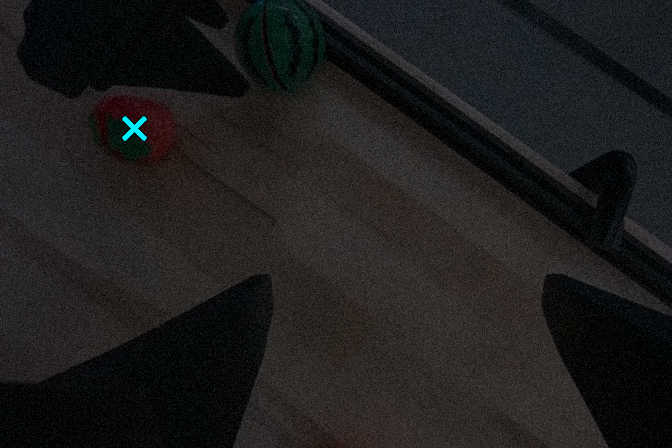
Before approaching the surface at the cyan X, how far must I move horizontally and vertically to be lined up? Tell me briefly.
Move the gripper 167 millimetres left and 22 millimetres up.

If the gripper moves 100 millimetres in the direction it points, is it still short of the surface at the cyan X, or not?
yes

